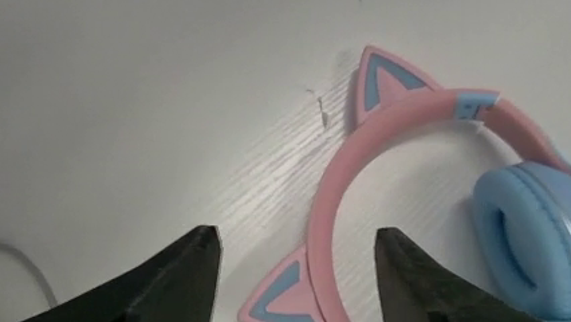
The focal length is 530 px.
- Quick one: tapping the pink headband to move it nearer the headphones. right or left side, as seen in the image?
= left
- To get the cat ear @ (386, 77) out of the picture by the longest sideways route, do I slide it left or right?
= left
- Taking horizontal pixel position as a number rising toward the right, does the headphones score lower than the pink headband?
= no
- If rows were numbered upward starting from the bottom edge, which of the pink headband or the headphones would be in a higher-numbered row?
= the headphones
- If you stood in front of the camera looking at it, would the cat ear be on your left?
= yes
